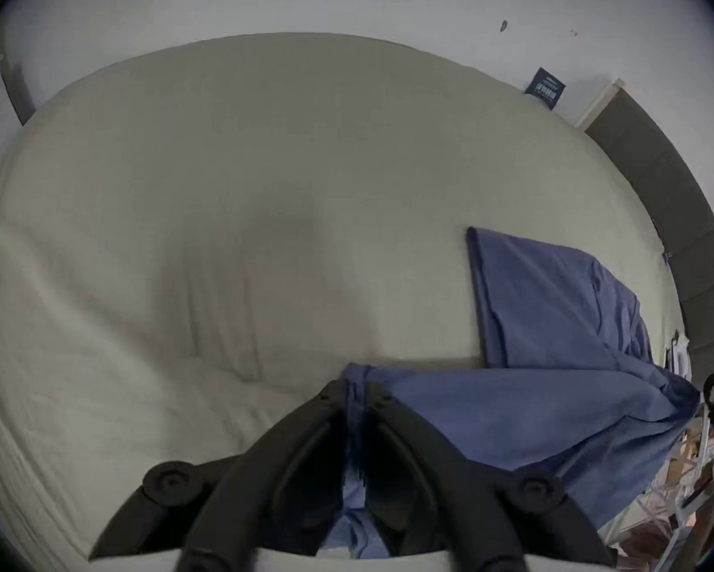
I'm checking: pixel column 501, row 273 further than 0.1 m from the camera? yes
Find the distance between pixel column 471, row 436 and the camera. The camera sees pixel column 471, row 436 at a depth of 0.149 m.
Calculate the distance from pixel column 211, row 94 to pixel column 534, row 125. Going straight from pixel column 211, row 94 to pixel column 534, row 125 covers 0.603 m.
